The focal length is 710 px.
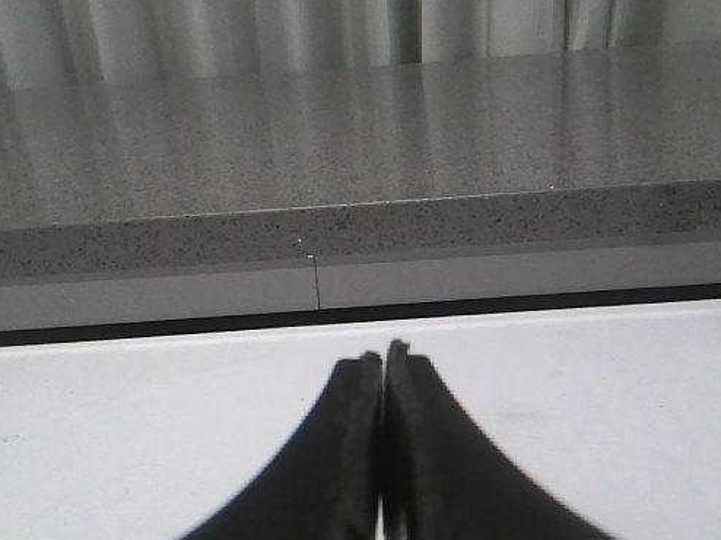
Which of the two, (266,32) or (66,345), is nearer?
(66,345)

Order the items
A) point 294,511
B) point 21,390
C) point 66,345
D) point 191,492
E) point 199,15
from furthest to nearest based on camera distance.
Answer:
point 199,15
point 66,345
point 21,390
point 191,492
point 294,511

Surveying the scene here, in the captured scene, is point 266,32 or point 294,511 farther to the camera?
point 266,32

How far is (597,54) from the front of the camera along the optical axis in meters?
1.010

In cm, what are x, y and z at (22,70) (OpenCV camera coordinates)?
(-52.0, -30.8, 111.5)

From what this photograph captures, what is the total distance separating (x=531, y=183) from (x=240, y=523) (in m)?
0.467

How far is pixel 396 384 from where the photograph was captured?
0.362 ft

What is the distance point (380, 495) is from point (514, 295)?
17.99 inches

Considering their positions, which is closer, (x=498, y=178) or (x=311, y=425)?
(x=311, y=425)

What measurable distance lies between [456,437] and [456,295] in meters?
0.459

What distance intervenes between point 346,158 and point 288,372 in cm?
21.0

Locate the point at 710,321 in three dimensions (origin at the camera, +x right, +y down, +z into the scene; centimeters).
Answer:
(24.7, 3.6, 50.4)

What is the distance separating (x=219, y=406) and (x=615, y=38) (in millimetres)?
887

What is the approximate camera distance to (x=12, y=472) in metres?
0.423

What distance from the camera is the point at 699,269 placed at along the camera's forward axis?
1.702ft

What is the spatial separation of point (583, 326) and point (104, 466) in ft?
1.072

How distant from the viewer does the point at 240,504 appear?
0.249ft

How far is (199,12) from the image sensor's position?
1.081 meters

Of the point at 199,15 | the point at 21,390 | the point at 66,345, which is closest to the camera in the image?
the point at 21,390

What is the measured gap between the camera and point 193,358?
0.521m

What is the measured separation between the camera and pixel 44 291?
54.5cm

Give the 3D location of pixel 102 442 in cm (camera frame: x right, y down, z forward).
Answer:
(-15.3, 10.3, 43.9)

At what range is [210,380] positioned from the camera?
493 mm
